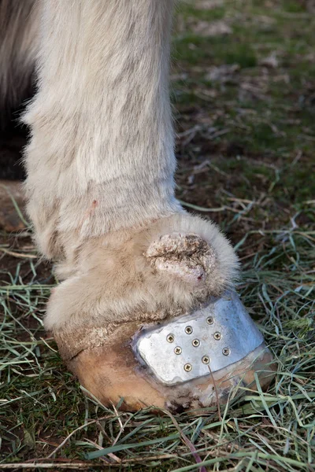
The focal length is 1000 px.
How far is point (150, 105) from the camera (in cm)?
65.5
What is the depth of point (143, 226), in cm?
66.4
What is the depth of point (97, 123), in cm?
65.1
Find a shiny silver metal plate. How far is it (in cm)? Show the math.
Location: (198, 341)
Endpoints: (143, 361), (253, 323)
Span in the image = sqrt((253 - 143)^2 + (361 - 323)^2) = 116 px
True span: about 7.6 cm
Distance = focal length * true span / span in the image = 1000 * 7.6 / 116 = 65.5 cm
